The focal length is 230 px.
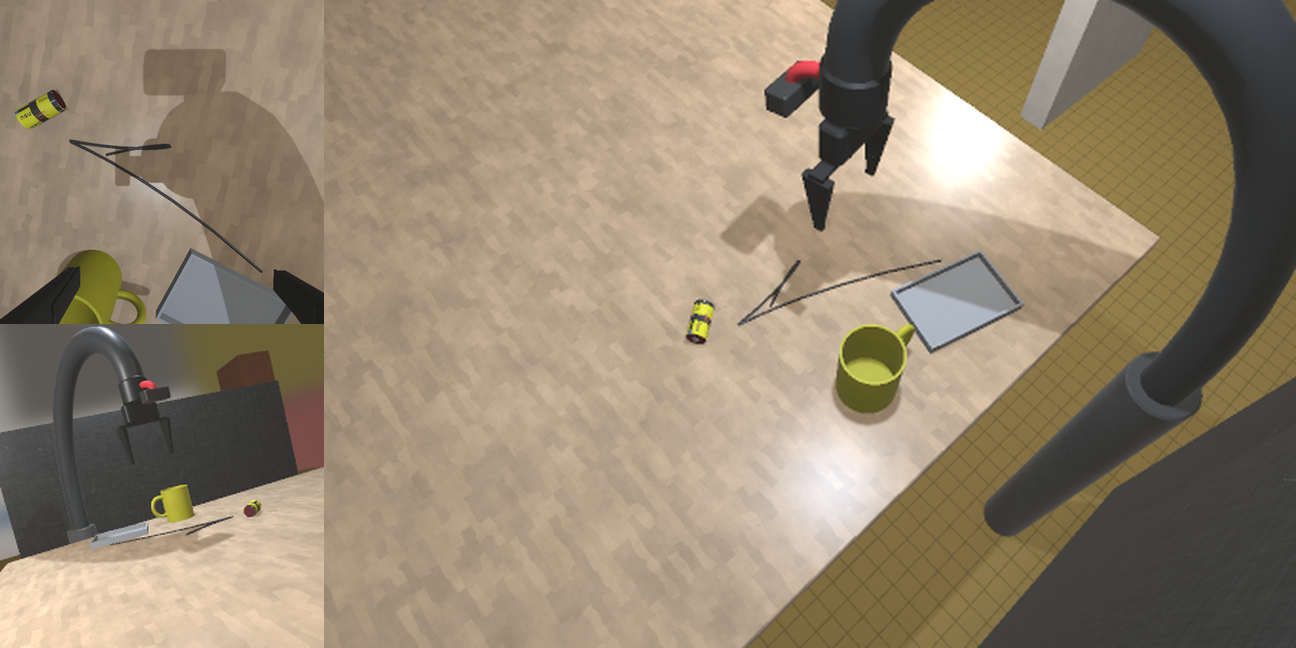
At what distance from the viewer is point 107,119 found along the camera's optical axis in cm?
27.4

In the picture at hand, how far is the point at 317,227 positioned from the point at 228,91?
0.197m

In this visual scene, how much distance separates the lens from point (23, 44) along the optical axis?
0.268 meters

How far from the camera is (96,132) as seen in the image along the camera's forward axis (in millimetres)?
276

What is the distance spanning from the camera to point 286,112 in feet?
0.886

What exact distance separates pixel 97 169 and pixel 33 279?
0.172 m

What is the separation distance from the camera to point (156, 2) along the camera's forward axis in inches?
10.33

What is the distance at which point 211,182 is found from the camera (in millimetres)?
278

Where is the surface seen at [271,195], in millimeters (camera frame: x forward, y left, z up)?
(279, -133, -40)

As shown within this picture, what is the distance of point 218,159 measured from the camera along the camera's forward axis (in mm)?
276

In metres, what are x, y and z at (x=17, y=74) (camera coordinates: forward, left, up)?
(0.271, 0.178, 0.108)

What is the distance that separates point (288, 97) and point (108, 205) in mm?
251

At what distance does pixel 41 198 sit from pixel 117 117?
14.4 cm

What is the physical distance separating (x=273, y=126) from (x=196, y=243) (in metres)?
0.169

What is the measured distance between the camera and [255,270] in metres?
0.287

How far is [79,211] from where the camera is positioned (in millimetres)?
284

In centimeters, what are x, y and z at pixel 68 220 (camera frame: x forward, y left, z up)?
(28.6, 11.9, -7.6)

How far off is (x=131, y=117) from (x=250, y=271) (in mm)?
242
